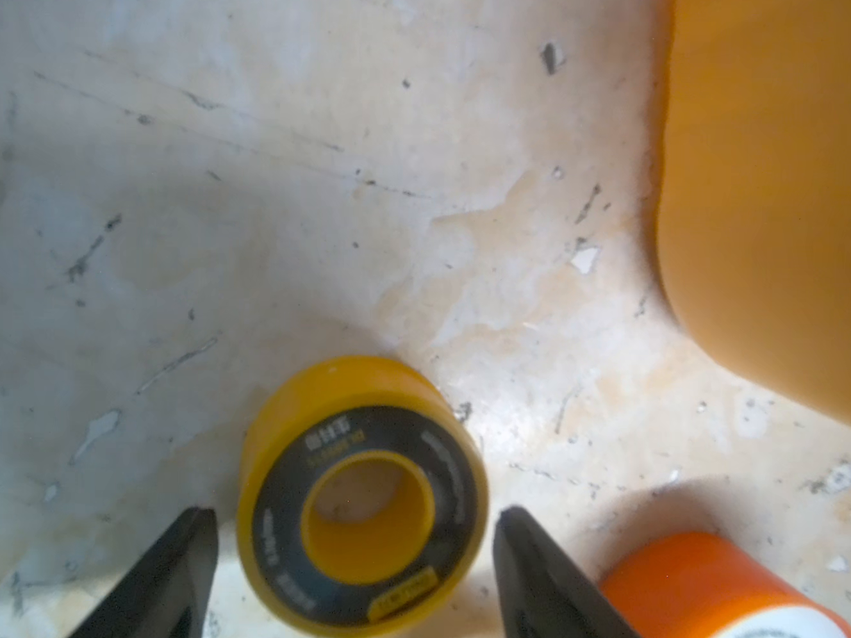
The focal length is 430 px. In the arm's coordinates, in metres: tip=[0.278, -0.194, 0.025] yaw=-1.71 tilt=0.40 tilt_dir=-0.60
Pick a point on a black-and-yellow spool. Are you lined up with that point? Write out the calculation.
Black-and-yellow spool: at (361, 498)
Going straight down, the gripper lands at: (355, 496)
Gap right in the picture ≈ 0.001 m
Gap up in the picture ≈ -0.001 m
Picture right, in the arm's axes = (cos(yaw), sin(yaw)) = (cos(-1.71), sin(-1.71)) = (-0.139, -0.990)
Picture up, in the arm's axes = (-sin(yaw), cos(yaw)) = (0.990, -0.139)
Move = gap right · picture right + gap up · picture up = 0.001 · (-0.139, -0.990) + (-0.001) · (0.990, -0.139) = (-0.001, -0.001) m
New position = tip + move = (0.278, -0.194) + (-0.001, -0.001) = (0.277, -0.195) m
Distance to move = √((-0.001)² + (-0.001)²) = 0.001 m
Lined up (within 0.02 m)? 0.001 < 0.02, so yes
